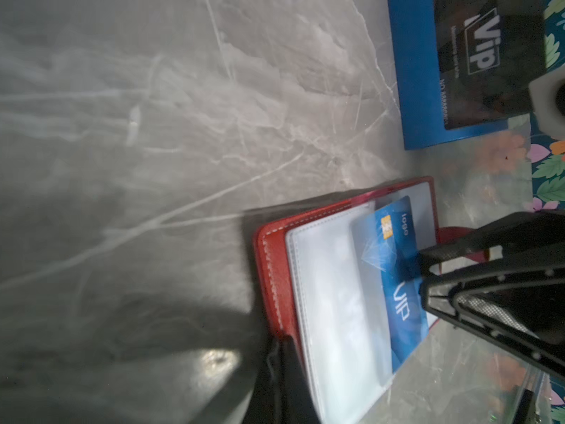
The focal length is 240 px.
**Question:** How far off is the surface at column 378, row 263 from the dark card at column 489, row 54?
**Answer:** About 13.6 centimeters

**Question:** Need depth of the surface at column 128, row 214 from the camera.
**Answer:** About 6.7 centimeters

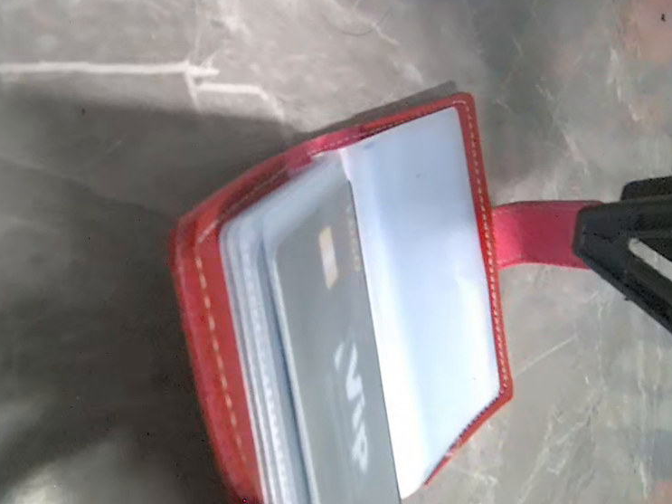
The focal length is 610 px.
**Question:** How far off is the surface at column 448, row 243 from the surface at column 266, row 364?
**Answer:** About 11.1 centimeters

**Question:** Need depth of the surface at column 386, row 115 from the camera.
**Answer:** About 17.7 centimeters

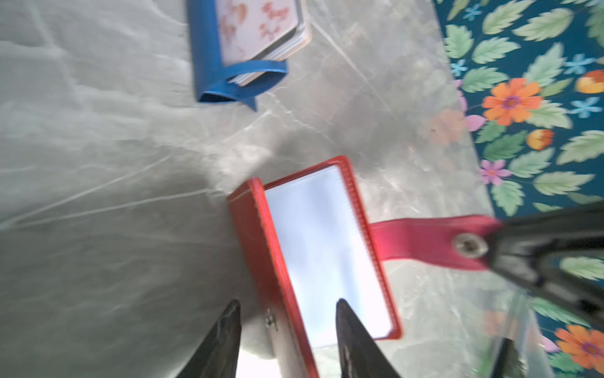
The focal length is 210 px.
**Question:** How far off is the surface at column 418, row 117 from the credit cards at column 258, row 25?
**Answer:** About 30.1 centimeters

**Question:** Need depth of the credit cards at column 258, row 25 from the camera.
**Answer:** About 11.8 centimeters

